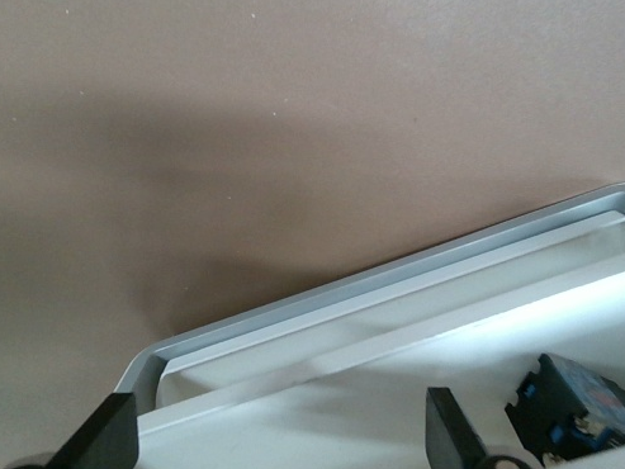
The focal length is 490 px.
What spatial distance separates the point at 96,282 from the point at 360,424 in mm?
171

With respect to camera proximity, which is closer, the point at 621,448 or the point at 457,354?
the point at 621,448

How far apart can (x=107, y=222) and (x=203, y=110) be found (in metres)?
0.082

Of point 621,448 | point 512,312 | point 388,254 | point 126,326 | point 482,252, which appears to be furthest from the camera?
point 126,326

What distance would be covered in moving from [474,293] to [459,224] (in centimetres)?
4.4

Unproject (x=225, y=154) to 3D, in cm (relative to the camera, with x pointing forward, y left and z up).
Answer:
(24.6, 4.4, 4.0)

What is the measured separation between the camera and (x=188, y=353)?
0.270m

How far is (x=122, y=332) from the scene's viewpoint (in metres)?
0.288

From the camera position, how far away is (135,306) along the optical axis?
11.07 inches

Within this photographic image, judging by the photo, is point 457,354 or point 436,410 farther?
point 457,354

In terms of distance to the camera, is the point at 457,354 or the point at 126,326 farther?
the point at 126,326

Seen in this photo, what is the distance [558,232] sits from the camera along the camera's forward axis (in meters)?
0.233

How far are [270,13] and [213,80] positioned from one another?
0.041m

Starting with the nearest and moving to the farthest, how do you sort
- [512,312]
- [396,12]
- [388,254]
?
[512,312] → [396,12] → [388,254]

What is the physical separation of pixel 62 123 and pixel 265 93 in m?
0.103

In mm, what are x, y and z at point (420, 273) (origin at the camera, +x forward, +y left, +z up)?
(250, -55, -19)

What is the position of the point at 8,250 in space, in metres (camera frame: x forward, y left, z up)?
(0.270, 0.167, -0.009)

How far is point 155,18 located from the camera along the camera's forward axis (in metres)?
0.222

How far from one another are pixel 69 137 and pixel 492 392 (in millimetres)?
226

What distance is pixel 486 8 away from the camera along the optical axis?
0.710 feet

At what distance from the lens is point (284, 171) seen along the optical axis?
0.815 ft

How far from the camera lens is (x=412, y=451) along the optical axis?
0.192m

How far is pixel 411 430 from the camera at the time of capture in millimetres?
189
